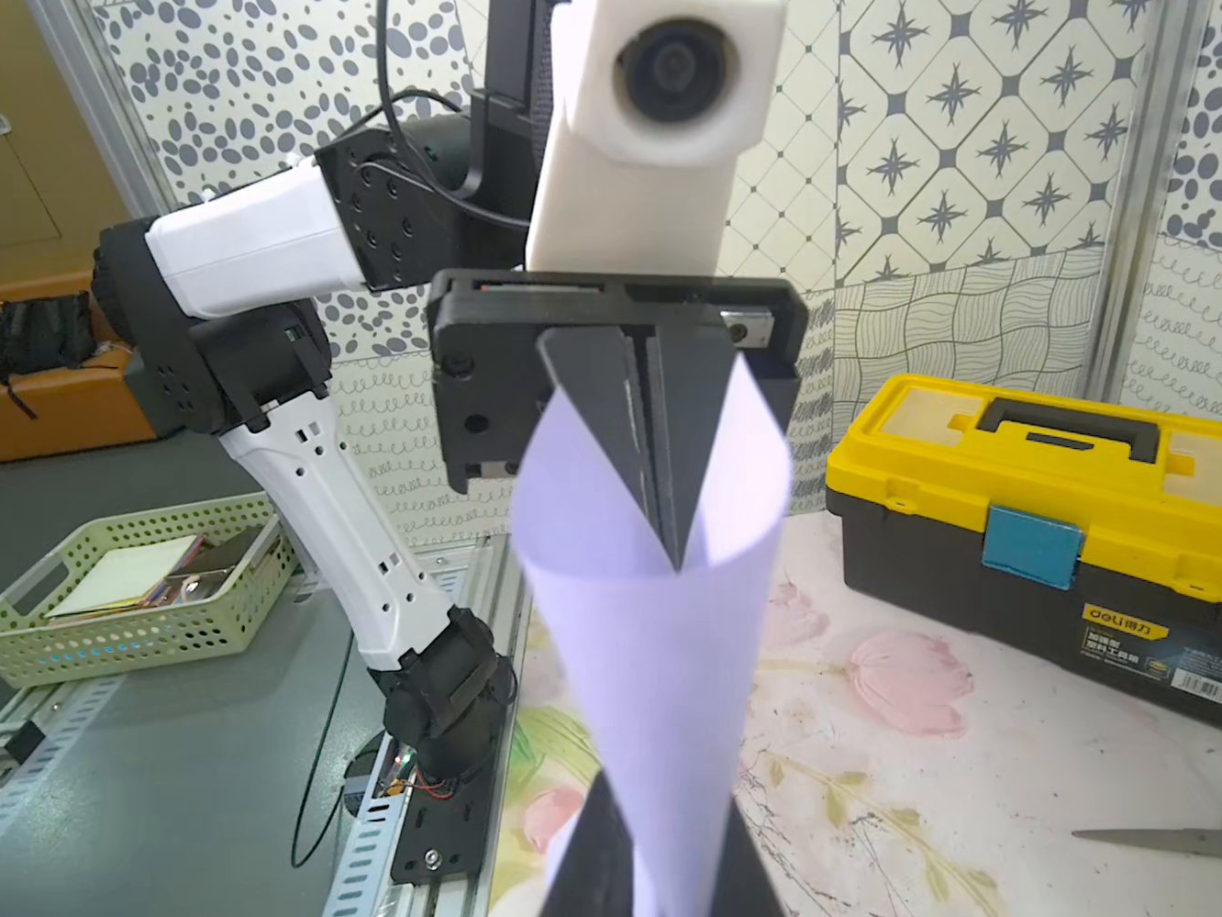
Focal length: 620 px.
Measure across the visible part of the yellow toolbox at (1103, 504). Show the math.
Real size ≈ 21.7 cm
Edges: (1046, 657), (1139, 411)
Size in the image = √((1139 − 1046)² + (657 − 411)²) = 263 px
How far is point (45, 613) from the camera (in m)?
0.743
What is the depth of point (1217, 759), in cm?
47.1
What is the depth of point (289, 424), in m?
0.416
